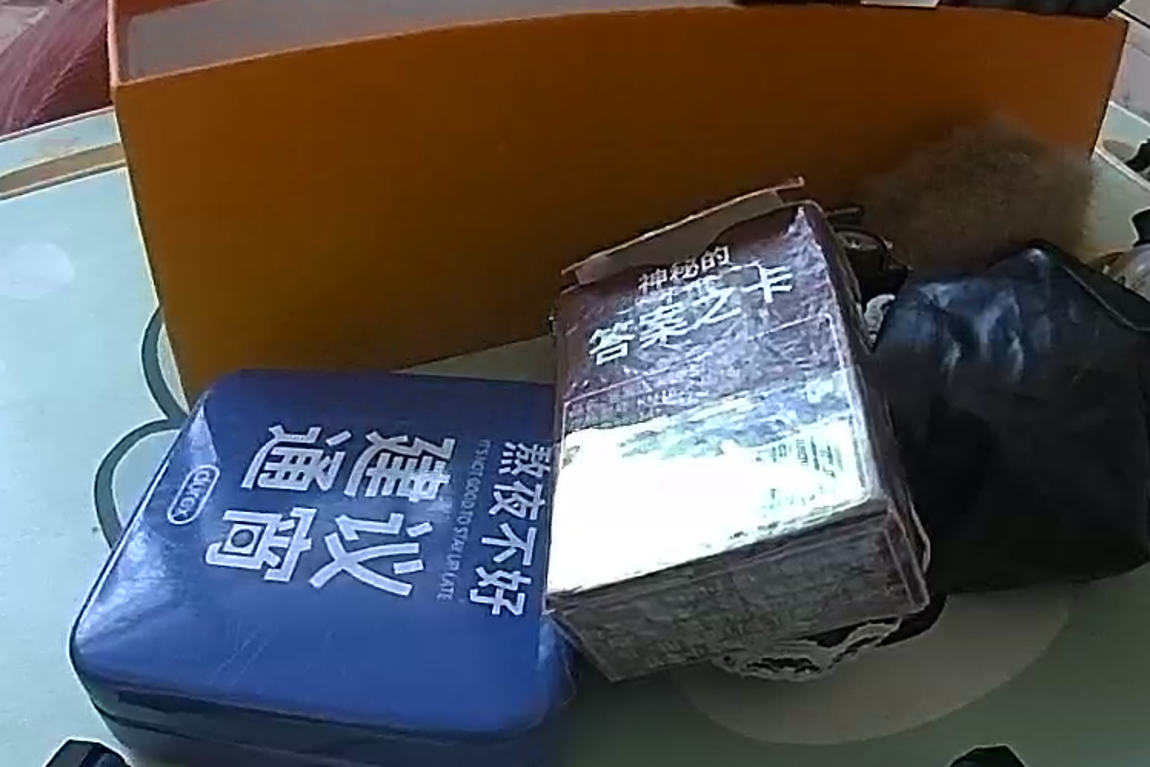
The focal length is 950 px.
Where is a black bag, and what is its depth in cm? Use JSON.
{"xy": [1061, 426], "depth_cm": 11.7}
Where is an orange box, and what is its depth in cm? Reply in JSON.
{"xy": [615, 180], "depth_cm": 17.4}
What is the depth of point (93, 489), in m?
0.161
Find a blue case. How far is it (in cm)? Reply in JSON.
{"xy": [323, 580], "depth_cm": 11.7}
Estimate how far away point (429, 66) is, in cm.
14.8
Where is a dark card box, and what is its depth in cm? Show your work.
Location: (723, 472)
Edge pixels: (552, 474), (870, 393)
Size in the image = sqrt((870 - 552)^2 + (474 - 393)^2) = 328 px
Physical size ≈ 4.1 cm
Distance = focal length * physical size / size in the image = 950 * 4.1 / 328 = 11.9 cm
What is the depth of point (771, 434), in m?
0.109
